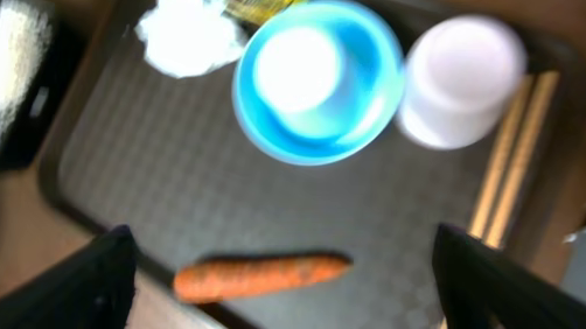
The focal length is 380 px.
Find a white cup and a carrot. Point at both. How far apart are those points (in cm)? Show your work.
White cup: at (467, 56), depth ≈ 21.0 cm
Carrot: at (217, 280), depth ≈ 28.2 cm
Gap across the image ≈ 21.6 cm
Depth gap = 28.2 - 21.0 = 7.2 cm
Straight-line distance = √(gap across the image² + depth gap²) = √(21.6² + 7.2²) = 22.8 cm
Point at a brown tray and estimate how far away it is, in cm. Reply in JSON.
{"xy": [153, 165], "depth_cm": 34.8}
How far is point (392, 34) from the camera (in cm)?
30.9
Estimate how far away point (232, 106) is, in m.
0.337
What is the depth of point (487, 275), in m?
0.071
